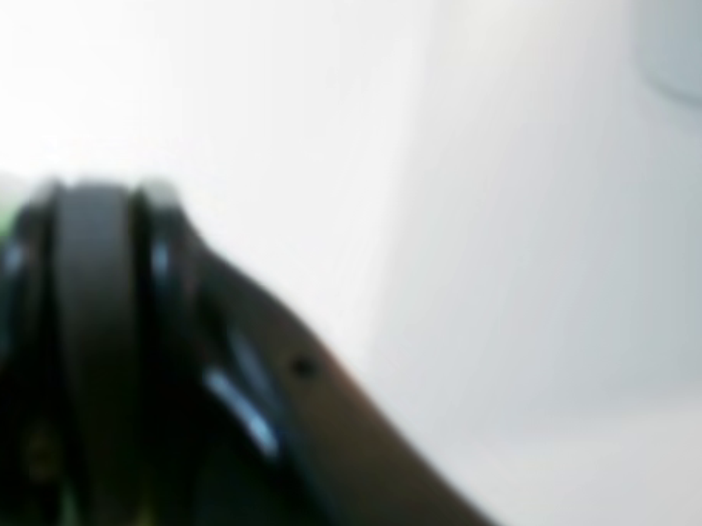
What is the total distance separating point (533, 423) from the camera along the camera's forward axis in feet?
1.072

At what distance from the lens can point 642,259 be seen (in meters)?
0.373

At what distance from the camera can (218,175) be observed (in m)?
0.355

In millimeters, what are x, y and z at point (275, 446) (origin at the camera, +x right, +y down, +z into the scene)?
(-7, 16, 75)

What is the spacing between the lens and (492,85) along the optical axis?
40.8 centimetres

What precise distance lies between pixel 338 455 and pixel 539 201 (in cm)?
31.9

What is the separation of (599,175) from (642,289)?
54 mm

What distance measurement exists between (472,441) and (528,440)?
2.0 cm

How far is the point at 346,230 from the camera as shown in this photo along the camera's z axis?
1.159 feet

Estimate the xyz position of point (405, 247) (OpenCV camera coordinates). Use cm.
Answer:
(1.9, -0.6, 35.5)

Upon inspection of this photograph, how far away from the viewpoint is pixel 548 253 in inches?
14.43

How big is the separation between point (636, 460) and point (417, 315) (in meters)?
0.089

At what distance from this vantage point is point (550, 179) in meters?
0.387

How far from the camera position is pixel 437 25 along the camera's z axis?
0.422 m

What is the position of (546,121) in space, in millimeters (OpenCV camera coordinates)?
(80, -61, 403)

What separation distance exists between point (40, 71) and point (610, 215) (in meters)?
0.250

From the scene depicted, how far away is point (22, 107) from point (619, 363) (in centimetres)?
26.2

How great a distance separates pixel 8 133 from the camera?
1.132 feet
